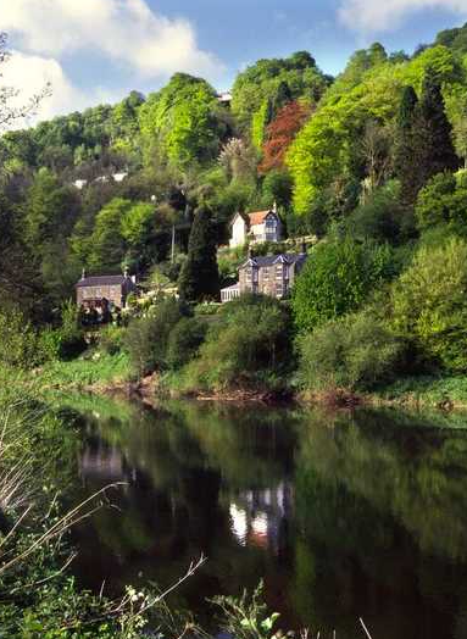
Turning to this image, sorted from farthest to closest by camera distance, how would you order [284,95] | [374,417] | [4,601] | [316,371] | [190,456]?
1. [284,95]
2. [316,371]
3. [374,417]
4. [190,456]
5. [4,601]

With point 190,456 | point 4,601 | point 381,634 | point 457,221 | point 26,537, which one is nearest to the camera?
point 4,601

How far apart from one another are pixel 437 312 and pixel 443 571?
24125 millimetres

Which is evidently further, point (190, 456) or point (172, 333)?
point (172, 333)

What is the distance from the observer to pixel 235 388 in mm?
37436

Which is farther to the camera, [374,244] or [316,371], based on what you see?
[374,244]

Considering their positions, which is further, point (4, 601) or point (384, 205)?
point (384, 205)

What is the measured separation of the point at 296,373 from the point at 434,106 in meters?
26.3

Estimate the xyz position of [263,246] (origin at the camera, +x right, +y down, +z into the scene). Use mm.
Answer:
(3212, -7636, 58898)

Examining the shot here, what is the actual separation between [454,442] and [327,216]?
124 feet

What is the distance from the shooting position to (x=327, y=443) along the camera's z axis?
2362 cm

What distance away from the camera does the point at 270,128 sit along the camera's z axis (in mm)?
73128

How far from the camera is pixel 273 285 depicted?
52131mm

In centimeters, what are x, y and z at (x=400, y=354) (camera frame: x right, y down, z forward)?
(1020, 213, 3391)

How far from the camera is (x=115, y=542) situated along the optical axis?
528 inches

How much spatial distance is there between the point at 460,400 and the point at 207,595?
23.9 metres

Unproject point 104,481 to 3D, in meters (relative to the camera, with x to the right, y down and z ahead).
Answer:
(-4.35, 5.44, 18.52)

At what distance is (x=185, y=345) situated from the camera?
136 ft

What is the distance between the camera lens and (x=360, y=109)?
197 feet

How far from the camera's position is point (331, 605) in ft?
33.6

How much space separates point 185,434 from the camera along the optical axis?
2663 centimetres

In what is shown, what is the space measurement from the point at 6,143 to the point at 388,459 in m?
16.9

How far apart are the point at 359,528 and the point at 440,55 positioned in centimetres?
6370
